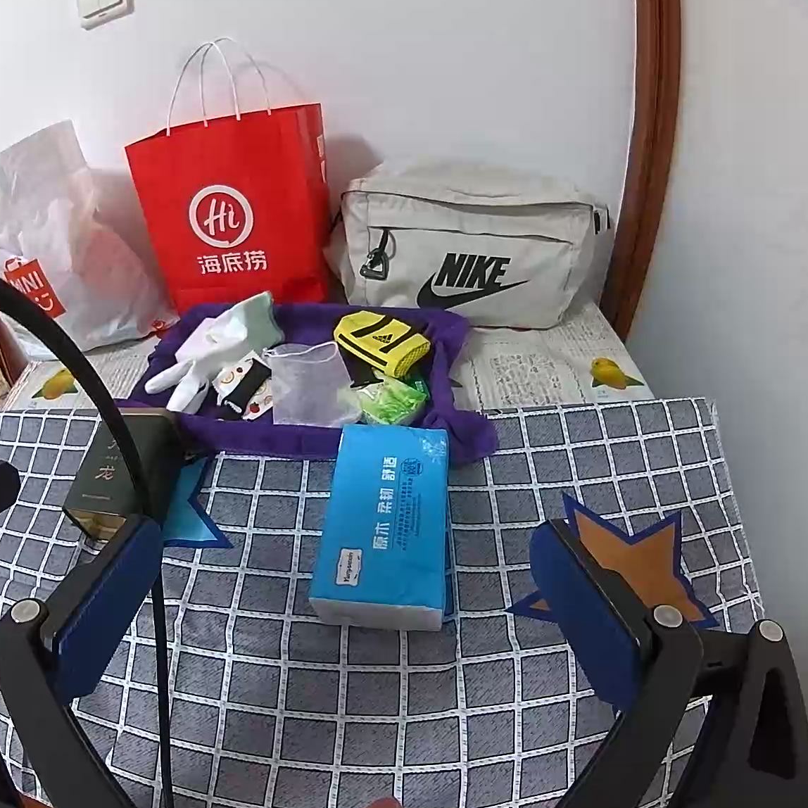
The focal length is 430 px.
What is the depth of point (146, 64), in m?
0.44
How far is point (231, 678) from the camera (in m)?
0.26
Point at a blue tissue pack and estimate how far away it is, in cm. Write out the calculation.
Position in the image: (384, 523)
Opposite edges: (323, 521), (450, 532)
Span in the image = √((450 − 323)² + (532 − 521)²) = 127 px
Physical span ≈ 8.8 cm
Distance = focal length × physical span / span in the image = 430 × 8.8 / 127 = 29.8 cm
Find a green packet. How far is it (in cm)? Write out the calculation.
Position in the image: (391, 403)
Opposite edges: (359, 401), (425, 402)
Span in the image = √((425 − 359)² + (402 − 401)²) = 66 px
Physical span ≈ 6.4 cm
Distance = focal length × physical span / span in the image = 430 × 6.4 / 66 = 41.7 cm
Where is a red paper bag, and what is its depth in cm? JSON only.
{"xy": [233, 213], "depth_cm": 47.9}
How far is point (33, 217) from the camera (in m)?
0.40
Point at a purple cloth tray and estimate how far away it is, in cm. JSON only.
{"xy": [451, 333], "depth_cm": 47.0}
